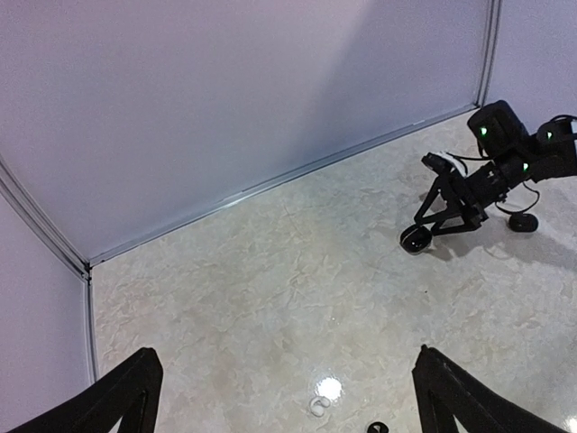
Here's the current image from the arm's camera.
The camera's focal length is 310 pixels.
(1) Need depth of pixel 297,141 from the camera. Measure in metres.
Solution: 0.638 m
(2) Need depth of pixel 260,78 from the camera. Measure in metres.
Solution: 0.511 m
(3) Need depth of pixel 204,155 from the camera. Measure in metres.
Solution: 0.566 m
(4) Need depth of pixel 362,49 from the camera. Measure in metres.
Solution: 0.548 m
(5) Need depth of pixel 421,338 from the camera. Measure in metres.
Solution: 0.384 m
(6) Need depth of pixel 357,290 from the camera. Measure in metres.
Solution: 0.455 m
